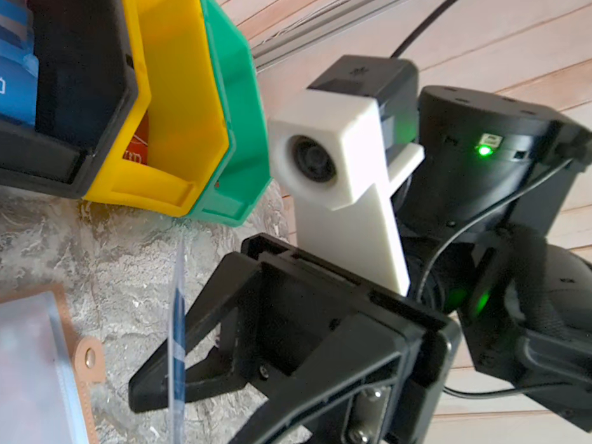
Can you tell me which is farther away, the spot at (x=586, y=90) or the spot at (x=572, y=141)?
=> the spot at (x=586, y=90)
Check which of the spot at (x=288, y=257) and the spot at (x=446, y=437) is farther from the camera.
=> the spot at (x=446, y=437)
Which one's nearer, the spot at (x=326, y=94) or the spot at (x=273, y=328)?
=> the spot at (x=326, y=94)
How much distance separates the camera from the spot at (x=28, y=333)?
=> approximately 18.7cm
